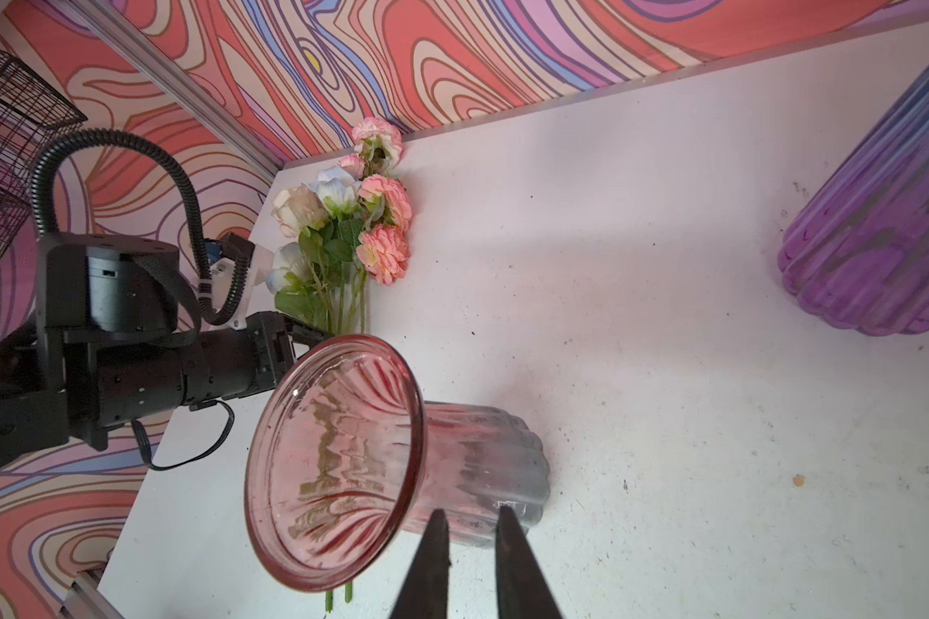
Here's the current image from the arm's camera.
In a horizontally flipped copy of this photo, which side would the purple-blue vase at (x=892, y=257) be on compared with the pink vase at (x=362, y=457), left or right?
Left
If someone pokes the left side of the purple-blue vase at (x=892, y=257) from the camera's perspective, does it slide farther or closer with respect to the pink vase at (x=362, y=457)?
Farther
